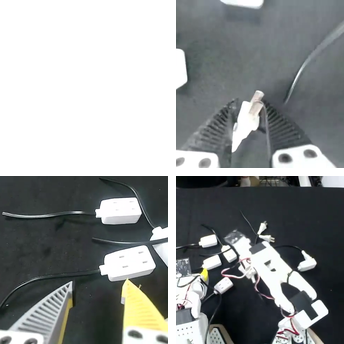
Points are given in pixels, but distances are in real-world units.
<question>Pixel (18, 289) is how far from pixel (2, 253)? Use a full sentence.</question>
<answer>The distance of pixel (2, 253) from pixel (18, 289) is about 2.2 inches.</answer>
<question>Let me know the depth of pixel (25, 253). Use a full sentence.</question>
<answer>From where the picture was taken, pixel (25, 253) is about 7.9 inches away.</answer>
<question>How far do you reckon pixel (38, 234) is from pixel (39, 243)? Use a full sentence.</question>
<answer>The straight-line distance between pixel (38, 234) and pixel (39, 243) is 0.5 inches.</answer>
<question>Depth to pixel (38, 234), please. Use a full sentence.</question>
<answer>The camera is separated from pixel (38, 234) by 8.3 inches.</answer>
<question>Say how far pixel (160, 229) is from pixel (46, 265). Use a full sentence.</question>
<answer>Going straight from pixel (160, 229) to pixel (46, 265) covers 5.7 inches.</answer>
